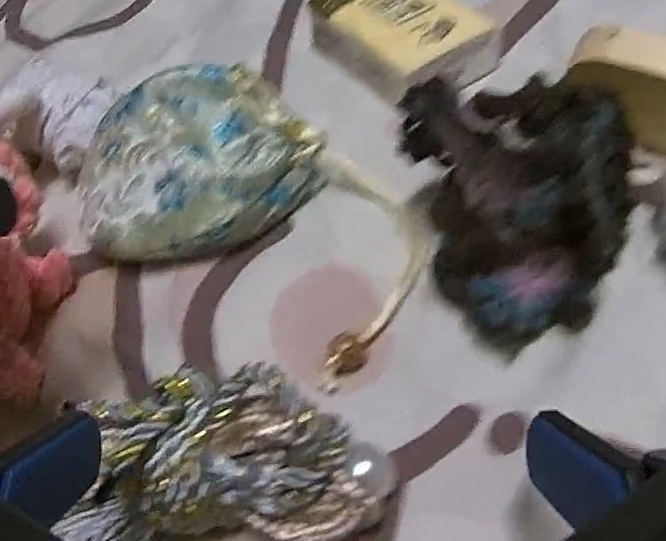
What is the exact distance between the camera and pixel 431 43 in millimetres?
252

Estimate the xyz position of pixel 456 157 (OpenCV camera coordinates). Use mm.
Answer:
(37, -34, 194)

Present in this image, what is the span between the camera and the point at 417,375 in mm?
204

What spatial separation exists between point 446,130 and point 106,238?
0.418 feet

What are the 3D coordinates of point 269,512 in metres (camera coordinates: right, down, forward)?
(-0.016, 0.062, 0.161)

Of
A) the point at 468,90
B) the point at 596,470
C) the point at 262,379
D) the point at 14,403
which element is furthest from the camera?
the point at 468,90

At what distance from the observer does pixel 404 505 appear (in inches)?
7.11

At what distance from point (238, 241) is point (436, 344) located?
82 mm

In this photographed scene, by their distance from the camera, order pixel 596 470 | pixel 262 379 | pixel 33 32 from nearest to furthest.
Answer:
pixel 596 470
pixel 262 379
pixel 33 32

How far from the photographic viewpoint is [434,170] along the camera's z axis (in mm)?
245

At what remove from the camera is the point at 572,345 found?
0.198 metres

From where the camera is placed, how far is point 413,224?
0.234 meters

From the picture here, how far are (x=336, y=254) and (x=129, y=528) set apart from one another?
116mm

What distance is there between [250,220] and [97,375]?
77 millimetres

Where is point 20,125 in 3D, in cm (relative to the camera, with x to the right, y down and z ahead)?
(-13.8, -6.4, 26.5)

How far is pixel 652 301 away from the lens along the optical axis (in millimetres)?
200

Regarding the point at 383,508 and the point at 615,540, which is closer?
the point at 615,540

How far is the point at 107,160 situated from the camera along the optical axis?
24.1cm

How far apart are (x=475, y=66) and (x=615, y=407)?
0.502ft

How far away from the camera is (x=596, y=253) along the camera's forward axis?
0.619ft

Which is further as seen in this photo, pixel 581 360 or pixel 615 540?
pixel 581 360

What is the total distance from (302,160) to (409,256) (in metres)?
0.052

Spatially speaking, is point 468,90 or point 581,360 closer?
point 581,360
